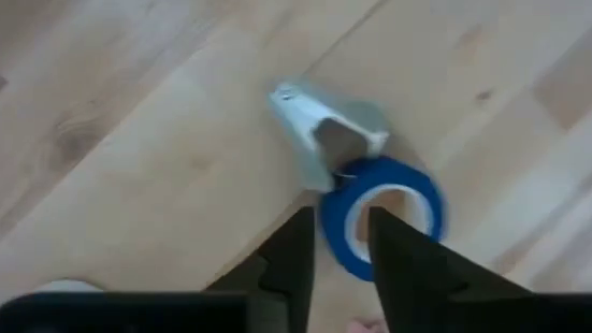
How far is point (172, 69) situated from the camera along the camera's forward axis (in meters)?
0.164

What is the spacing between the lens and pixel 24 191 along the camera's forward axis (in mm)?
168

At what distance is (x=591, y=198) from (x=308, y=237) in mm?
230

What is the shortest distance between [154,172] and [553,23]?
0.753 feet

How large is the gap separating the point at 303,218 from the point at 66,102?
13.3 cm

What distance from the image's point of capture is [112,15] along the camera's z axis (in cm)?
15.6

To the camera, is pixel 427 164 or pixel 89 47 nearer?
pixel 89 47

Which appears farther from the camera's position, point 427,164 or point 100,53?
point 427,164

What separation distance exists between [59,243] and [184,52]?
0.368 ft

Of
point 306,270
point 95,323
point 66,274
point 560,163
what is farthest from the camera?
point 560,163

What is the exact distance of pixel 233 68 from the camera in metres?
0.168

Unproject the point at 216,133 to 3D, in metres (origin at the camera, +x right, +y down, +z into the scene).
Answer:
(-0.039, -0.016, 0.174)

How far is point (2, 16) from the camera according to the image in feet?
0.494

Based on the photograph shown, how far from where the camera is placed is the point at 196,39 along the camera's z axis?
0.163 m

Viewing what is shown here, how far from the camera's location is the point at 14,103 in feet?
0.521

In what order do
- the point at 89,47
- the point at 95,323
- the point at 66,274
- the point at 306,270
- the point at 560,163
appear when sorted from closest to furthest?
1. the point at 95,323
2. the point at 306,270
3. the point at 89,47
4. the point at 66,274
5. the point at 560,163

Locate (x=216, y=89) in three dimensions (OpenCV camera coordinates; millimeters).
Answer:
(-38, -37, 169)

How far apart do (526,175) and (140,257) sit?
0.738ft

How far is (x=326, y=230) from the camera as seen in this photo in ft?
0.582

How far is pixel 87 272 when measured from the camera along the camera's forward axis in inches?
7.11

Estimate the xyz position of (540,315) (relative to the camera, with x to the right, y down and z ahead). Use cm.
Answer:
(2.7, 1.6, 3.7)

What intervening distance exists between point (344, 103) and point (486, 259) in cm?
13.5
